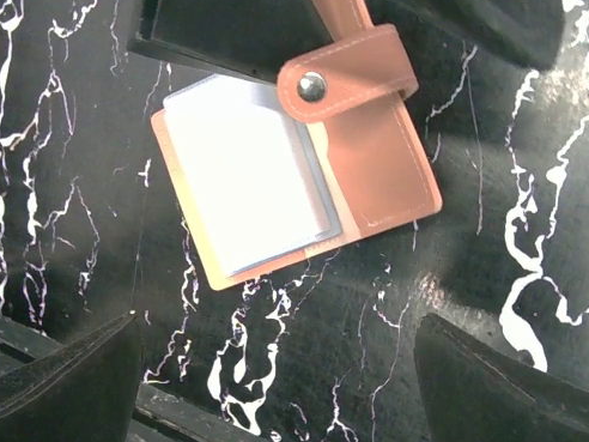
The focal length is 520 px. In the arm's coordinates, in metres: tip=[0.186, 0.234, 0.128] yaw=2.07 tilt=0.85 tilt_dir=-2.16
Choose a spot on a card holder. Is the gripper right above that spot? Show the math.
Card holder: pixel (344, 86)
Going straight down, the gripper lands at: (387, 265)
Gap right in the picture: about 0.006 m (measured in the arm's xy plane; from this camera angle, the point appears left of the landing spot)
Gap up in the picture: about 0.071 m
Picture right, in the arm's axes = (cos(yaw), sin(yaw)) = (cos(2.07), sin(2.07)) = (-0.479, 0.878)
Picture up, in the arm's axes = (-sin(yaw), cos(yaw)) = (-0.878, -0.479)
Move = gap right * picture right + gap up * picture up = 0.006 * (-0.479, 0.878) + 0.071 * (-0.878, -0.479) = (-0.065, -0.029) m
Goal = tip + move = (0.186, 0.234) + (-0.065, -0.029) = (0.121, 0.205) m
Distance to move = sqrt((-0.065)^2 + (-0.029)^2) = 0.071 m
Lined up (within 0.02 m)? 0.071 >= 0.02, so no
